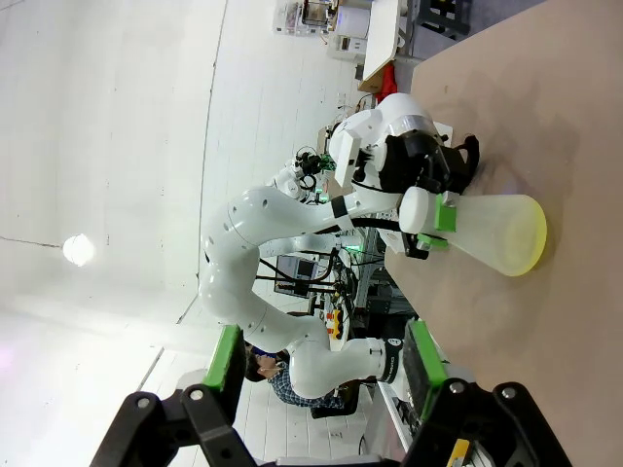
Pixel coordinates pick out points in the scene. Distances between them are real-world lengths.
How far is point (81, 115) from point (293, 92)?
106.34 inches

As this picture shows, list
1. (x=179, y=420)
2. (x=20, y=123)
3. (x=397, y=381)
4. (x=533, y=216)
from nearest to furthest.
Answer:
(x=179, y=420), (x=533, y=216), (x=397, y=381), (x=20, y=123)

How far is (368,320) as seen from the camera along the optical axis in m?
2.425

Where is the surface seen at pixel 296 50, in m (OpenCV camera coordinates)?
(-0.200, -2.222, 3.720)

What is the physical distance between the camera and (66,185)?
3.754 m

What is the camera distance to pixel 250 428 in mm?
2445

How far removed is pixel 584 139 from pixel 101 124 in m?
4.616

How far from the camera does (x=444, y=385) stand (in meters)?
0.095

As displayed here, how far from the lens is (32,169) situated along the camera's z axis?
11.617ft

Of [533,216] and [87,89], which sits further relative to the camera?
[87,89]

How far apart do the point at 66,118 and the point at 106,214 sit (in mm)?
1396

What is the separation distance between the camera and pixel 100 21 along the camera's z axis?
3230 mm

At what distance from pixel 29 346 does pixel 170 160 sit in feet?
8.803

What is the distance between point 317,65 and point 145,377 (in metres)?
3.839

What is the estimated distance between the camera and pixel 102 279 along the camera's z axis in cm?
417.4

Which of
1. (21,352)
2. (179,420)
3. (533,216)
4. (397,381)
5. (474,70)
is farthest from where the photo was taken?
(21,352)

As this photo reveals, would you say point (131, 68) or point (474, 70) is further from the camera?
point (131, 68)

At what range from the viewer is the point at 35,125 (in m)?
3.390

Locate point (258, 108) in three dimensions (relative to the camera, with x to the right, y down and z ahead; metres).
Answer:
(-0.639, -1.522, 3.866)

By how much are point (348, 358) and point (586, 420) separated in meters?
0.677

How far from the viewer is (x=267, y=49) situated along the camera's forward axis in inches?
144.36

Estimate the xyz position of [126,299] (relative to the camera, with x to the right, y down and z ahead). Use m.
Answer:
(-2.383, 0.760, 4.001)
